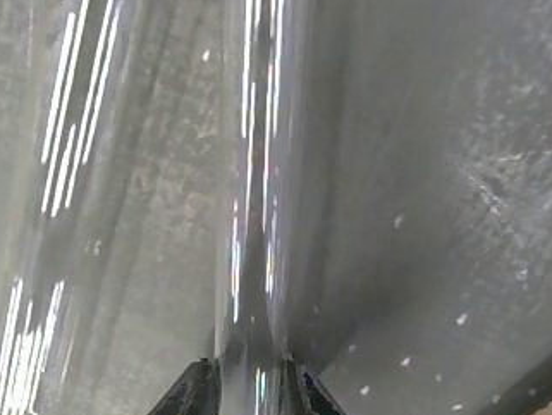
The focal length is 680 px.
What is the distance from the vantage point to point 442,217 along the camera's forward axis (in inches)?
5.05

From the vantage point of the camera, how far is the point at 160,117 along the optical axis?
130 millimetres

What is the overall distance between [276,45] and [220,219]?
36 millimetres

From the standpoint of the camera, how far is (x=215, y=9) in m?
0.121

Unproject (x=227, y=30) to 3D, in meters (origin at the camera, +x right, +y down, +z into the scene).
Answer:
(-0.008, -0.031, 0.122)

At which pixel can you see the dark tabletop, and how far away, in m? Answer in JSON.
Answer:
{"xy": [542, 121], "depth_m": 0.119}

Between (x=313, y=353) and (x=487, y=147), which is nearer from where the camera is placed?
(x=487, y=147)

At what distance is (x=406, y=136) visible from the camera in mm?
124

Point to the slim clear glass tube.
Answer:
(253, 207)

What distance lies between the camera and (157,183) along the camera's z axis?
135mm

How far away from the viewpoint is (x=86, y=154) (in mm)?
135

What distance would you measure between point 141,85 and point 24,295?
0.058 m

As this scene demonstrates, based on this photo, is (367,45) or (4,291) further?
(4,291)

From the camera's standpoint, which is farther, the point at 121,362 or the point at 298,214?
the point at 121,362

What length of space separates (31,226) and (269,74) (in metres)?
0.062

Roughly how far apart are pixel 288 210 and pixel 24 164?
55 millimetres

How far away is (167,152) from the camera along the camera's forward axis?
132mm

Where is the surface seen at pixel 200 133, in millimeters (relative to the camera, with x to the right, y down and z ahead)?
(-14, -14, 130)

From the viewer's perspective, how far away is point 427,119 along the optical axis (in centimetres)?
12.2
